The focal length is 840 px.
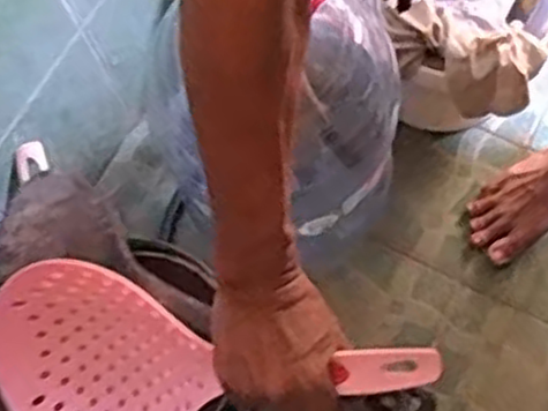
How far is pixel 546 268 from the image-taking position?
0.962 m

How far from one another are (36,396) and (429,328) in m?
0.451

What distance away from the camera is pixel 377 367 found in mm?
560

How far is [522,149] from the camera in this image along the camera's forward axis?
1.011m

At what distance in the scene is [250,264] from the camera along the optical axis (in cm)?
52.9

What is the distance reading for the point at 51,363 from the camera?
2.261 feet

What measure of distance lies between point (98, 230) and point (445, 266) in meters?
0.443

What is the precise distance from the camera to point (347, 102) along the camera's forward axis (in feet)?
2.320

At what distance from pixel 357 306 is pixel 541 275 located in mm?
218

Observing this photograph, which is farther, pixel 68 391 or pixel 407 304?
pixel 407 304

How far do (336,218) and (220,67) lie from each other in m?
0.417

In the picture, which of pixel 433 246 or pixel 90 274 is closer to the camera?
pixel 90 274

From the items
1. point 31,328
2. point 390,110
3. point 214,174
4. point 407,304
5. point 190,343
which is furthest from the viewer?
point 407,304

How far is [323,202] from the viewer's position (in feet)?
2.579

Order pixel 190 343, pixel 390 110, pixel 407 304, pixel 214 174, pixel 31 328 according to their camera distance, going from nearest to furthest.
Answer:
pixel 214 174 < pixel 190 343 < pixel 31 328 < pixel 390 110 < pixel 407 304

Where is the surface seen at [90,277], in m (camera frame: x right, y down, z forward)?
(-0.137, 0.054, 0.645)

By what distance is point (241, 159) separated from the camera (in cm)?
47.5

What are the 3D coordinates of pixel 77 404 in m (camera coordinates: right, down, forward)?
(-0.154, 0.157, 0.683)

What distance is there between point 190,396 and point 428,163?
0.506m

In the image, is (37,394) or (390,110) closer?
(37,394)

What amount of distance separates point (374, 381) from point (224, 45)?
0.258m

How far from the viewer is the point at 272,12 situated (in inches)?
16.58

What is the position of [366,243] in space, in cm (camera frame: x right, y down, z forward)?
(10.8, 4.4, 97.5)
